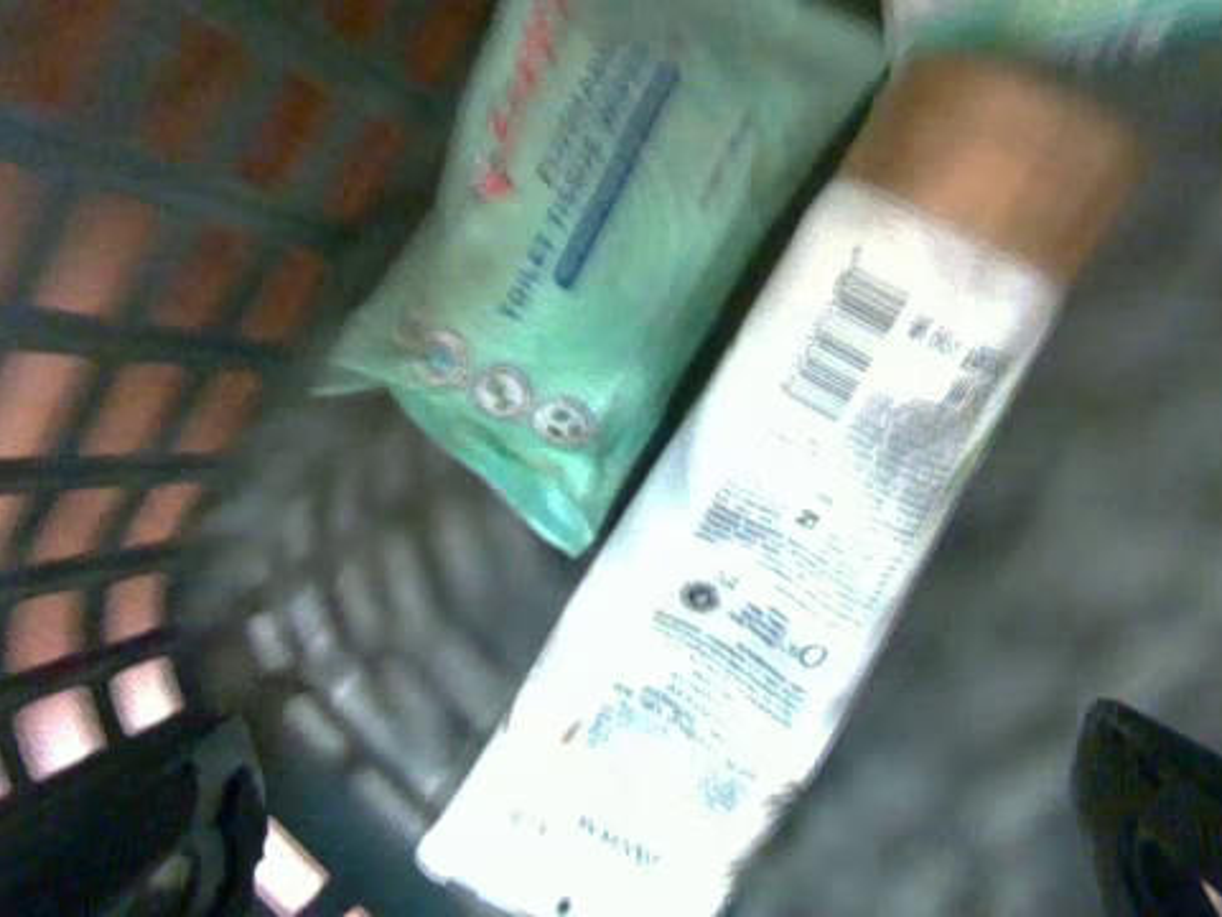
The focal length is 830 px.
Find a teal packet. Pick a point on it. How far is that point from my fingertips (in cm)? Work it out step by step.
Where the fingertips would meet: at (663, 753), depth ≈ 9.5 cm
Teal packet: at (655, 110), depth ≈ 16.9 cm
Forward = object depth − fingertip depth = 16.9 − 9.5 = 7.4 cm
Right of the fingertips ≈ -0.2 cm
Down from the fingertips ≈ -10.5 cm
Straight-line distance = √(forward² + right² + down²) = √(7.4² + (-0.2)² + (-10.5)²) = 12.8 cm
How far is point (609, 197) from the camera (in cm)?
17.2
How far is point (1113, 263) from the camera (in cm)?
17.2
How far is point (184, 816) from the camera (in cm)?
8.2
